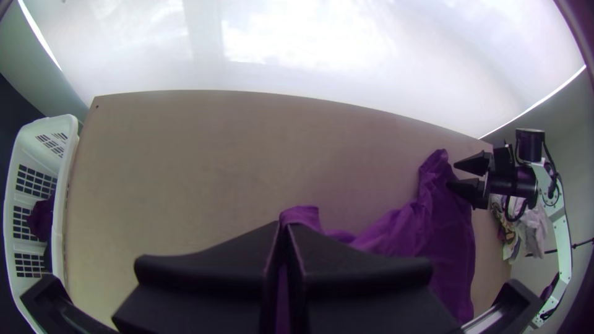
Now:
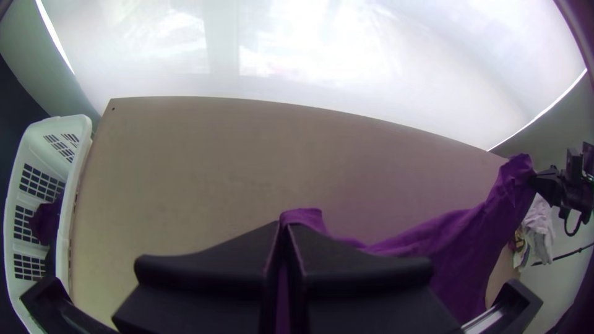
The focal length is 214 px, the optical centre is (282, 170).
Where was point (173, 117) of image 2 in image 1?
[156, 114]
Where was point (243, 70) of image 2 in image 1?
[228, 60]
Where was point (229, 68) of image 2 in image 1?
[215, 57]
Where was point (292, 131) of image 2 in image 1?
[272, 122]
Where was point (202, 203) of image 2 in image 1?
[185, 198]
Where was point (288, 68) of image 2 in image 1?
[274, 55]
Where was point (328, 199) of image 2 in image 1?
[308, 191]
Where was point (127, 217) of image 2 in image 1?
[117, 214]
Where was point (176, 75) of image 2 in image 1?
[162, 66]
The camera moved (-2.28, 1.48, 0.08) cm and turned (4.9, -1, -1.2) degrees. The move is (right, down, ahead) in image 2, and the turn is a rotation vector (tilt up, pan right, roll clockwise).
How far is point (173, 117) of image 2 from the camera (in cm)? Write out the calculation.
In image 1: (156, 114)
Lens distortion: too large to triangulate
Estimated depth ≈ 30.8 cm
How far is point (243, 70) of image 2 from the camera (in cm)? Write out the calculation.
In image 1: (228, 60)
Lens distortion: too large to triangulate
Estimated depth ≈ 53.8 cm
